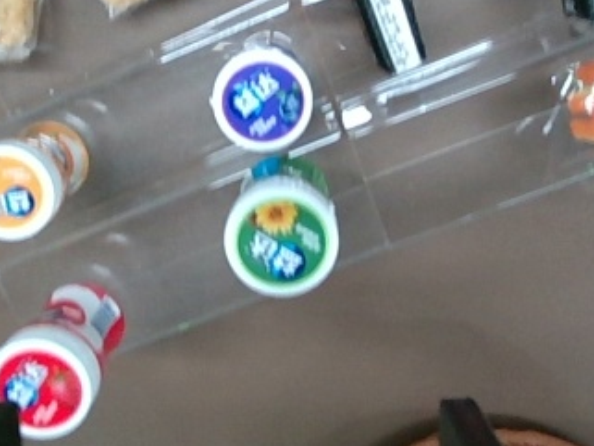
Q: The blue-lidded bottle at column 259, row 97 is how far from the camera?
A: That's 38.3 centimetres.
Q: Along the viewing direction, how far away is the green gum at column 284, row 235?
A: It's about 34.1 centimetres away.
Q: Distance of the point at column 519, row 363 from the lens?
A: Roughly 61.8 centimetres from the viewpoint.
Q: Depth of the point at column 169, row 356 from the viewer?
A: Roughly 61.5 centimetres from the viewpoint.
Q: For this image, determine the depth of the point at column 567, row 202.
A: 57.7 centimetres.
